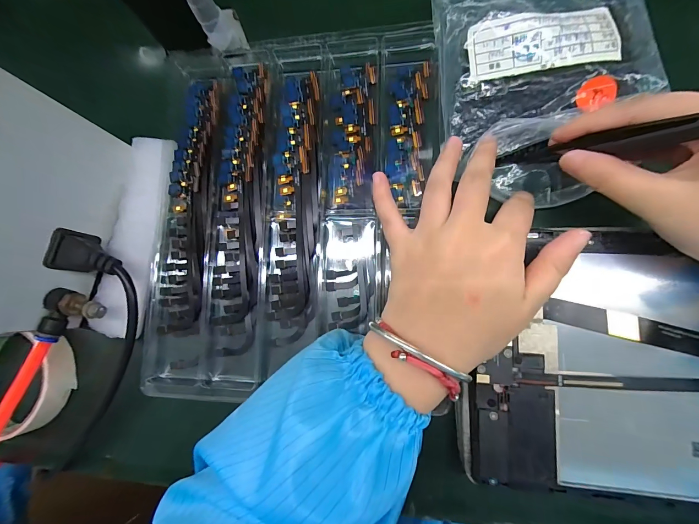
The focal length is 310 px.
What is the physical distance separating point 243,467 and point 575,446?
0.596 ft

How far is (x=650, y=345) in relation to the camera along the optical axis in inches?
7.07

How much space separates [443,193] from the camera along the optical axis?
18.5cm

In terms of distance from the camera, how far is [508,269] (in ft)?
0.525

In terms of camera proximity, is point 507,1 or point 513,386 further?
point 507,1

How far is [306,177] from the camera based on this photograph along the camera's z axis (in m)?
0.227

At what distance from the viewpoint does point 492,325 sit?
6.27 inches

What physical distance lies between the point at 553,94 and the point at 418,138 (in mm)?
93

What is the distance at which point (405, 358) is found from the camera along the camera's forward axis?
0.152 meters

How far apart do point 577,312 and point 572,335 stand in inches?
0.55

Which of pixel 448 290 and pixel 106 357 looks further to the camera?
pixel 106 357

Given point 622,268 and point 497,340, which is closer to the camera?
point 497,340

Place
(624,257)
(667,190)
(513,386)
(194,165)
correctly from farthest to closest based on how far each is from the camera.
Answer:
1. (194,165)
2. (624,257)
3. (513,386)
4. (667,190)

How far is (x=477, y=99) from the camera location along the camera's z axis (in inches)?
8.55

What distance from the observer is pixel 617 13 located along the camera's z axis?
0.707ft

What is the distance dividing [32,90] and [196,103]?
0.302 feet

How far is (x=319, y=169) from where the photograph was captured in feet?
0.747

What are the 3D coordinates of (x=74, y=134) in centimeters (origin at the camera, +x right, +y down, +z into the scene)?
(-18.7, -8.7, 21.1)

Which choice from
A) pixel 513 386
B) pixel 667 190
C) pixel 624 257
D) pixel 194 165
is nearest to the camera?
pixel 667 190

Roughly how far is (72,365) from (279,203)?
20.5cm

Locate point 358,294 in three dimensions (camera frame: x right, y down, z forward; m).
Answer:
(0.006, 0.023, 0.221)

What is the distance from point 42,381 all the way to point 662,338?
0.404 m

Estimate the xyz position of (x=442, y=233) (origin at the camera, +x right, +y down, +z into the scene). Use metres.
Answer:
(0.052, -0.016, 0.175)
